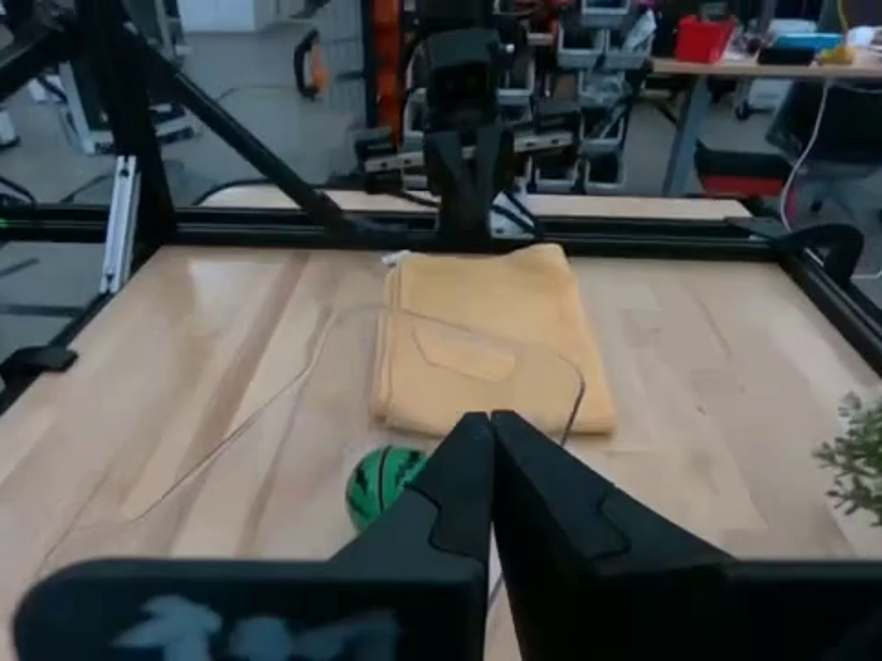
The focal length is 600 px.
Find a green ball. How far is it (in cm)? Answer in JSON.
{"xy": [392, 465], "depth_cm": 34.2}
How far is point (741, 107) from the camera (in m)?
3.561
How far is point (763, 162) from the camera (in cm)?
241.3
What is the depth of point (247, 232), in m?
0.691
